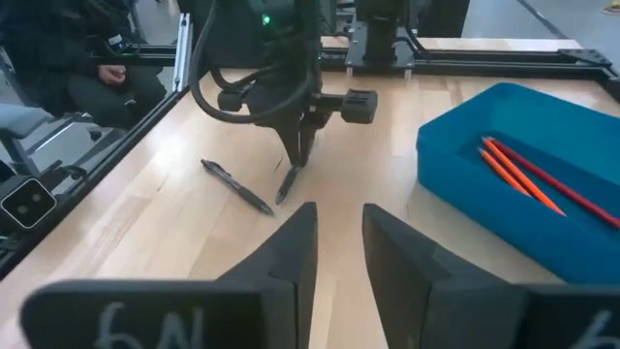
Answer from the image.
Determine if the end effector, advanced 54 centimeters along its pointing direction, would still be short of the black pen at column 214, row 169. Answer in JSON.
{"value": false}
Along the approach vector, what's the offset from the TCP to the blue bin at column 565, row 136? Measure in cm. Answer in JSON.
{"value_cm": 27.2}
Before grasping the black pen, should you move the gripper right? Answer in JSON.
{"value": false}
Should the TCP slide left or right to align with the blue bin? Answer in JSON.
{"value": "right"}
